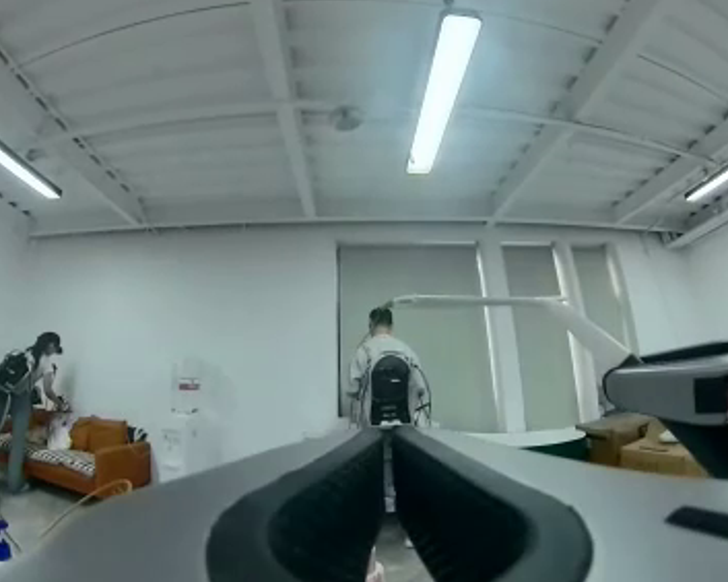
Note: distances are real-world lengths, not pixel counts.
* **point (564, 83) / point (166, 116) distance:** 2.69m.
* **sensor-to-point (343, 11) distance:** 1.19m.
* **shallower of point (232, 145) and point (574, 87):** Point (574, 87).
